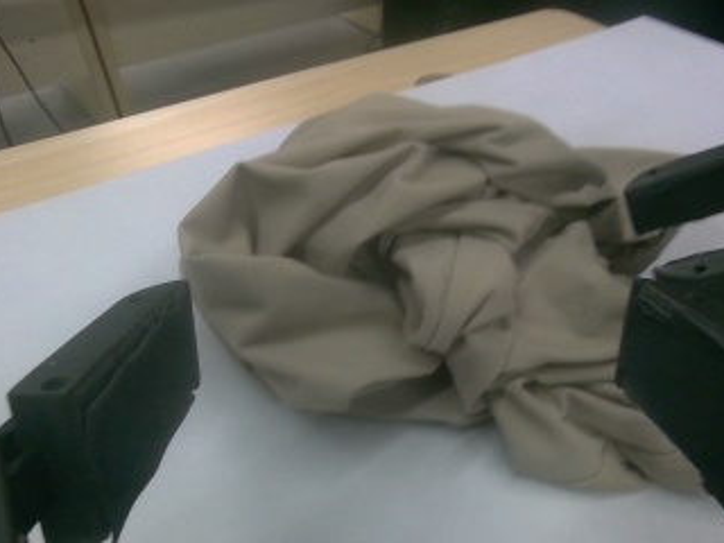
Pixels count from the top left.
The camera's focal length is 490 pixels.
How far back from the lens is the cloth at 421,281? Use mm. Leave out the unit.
155

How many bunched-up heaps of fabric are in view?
There is one bunched-up heap of fabric.

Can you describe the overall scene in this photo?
A crumpled, twisted piece of khaki fabric lies on a white surface with a light wood-coloured strip behind it. Black gripper parts reach in from the left and right edges of the view.

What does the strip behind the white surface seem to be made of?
It seems to be made of light-coloured wood or a wood-look laminate.

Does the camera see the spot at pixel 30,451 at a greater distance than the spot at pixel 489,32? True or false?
false

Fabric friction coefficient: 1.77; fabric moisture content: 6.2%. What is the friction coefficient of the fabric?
1.77

